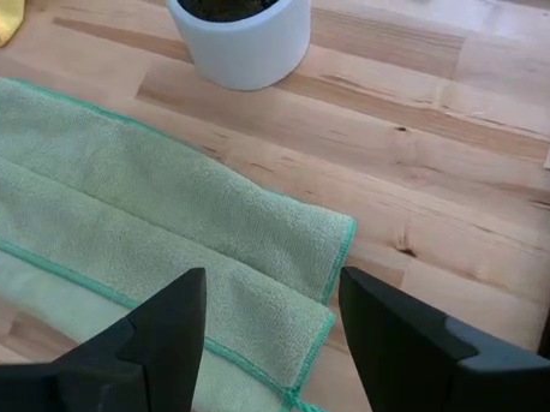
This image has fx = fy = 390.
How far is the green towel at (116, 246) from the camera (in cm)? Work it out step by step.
True size ≈ 17.2 cm
Edges: (75, 338), (167, 135)
Apparent size = √((167 − 75)² + (338 − 135)²) = 223 px
Distance from the camera = focal length × true size / apparent size = 390 × 17.2 / 223 = 30.1 cm
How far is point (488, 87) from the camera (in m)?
0.280
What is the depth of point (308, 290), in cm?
27.1
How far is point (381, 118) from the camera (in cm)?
28.9
